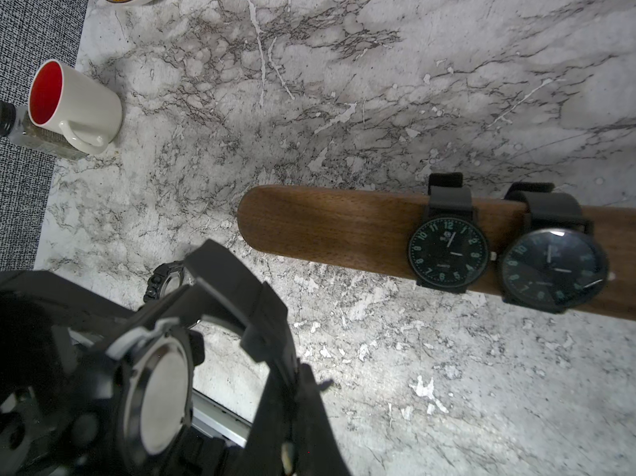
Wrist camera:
Compared with the fingertips, the brown wooden stand at [332, 229] sits off to the side by 2.7 cm to the right.
Depth-wise, along the approach, the brown wooden stand at [332, 229] lies in front of the fingers by 10.0 cm.
